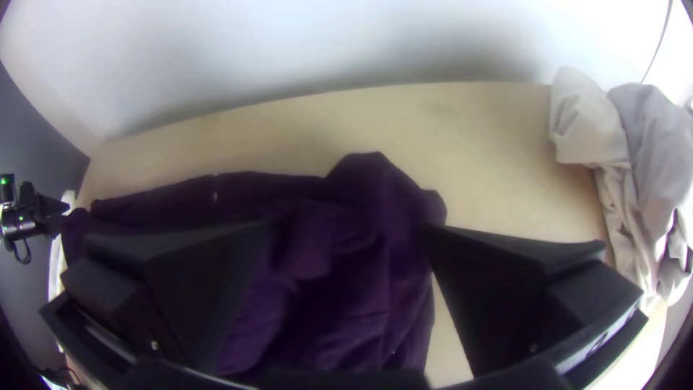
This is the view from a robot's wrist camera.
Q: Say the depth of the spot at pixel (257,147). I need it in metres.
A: 0.267 meters
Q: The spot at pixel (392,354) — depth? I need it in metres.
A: 0.116 meters
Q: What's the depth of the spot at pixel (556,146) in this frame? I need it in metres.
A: 0.159 meters
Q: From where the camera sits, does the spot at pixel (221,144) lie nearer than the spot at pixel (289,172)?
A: Nope
